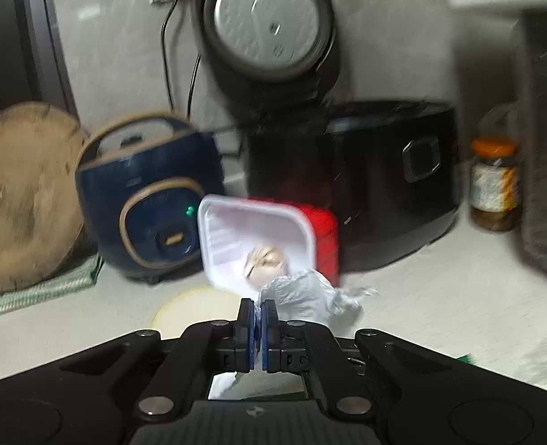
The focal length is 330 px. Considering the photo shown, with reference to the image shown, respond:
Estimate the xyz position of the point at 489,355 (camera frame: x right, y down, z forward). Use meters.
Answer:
(0.184, 0.110, 0.224)

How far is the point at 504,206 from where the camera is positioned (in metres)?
0.360

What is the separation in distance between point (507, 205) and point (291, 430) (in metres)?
0.435

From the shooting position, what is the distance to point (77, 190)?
413 mm

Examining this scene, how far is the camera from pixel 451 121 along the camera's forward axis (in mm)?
342

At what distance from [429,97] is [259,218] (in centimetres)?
37.9

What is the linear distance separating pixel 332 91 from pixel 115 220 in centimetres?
50.4

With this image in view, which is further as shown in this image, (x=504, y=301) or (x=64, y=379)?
(x=504, y=301)

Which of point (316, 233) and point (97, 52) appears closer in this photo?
point (316, 233)

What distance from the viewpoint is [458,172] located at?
1.218 ft

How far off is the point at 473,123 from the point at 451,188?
17.6cm

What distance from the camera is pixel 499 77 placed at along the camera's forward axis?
0.397 meters

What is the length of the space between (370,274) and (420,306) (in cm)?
8.2

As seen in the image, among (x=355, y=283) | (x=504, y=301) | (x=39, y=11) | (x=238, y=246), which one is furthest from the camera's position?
(x=39, y=11)

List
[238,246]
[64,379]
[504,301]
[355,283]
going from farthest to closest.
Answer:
[238,246] > [355,283] > [504,301] > [64,379]

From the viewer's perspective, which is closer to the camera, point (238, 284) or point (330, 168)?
point (330, 168)

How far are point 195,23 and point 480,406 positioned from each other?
1.927 feet

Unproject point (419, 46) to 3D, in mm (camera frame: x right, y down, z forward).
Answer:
(250, -297, 475)

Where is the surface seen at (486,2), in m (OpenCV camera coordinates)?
(0.184, -0.186, 0.196)

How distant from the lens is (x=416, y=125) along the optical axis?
317 millimetres

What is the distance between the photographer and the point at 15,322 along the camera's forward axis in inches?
16.26

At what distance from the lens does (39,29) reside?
0.504 m

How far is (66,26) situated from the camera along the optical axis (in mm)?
467
